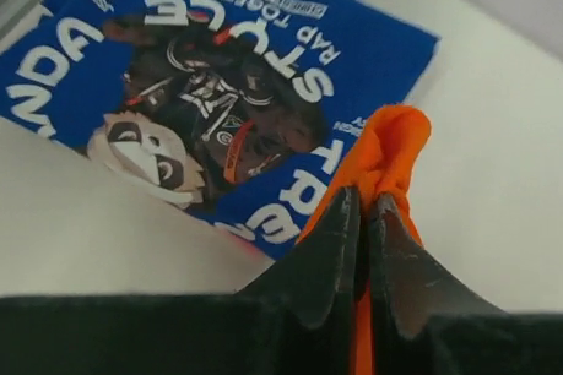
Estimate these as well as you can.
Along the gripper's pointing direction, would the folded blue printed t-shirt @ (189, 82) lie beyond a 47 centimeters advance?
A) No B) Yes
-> A)
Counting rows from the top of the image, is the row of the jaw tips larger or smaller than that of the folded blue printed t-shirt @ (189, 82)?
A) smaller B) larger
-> B)
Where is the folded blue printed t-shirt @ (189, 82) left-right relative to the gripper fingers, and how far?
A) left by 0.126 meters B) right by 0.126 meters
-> A)
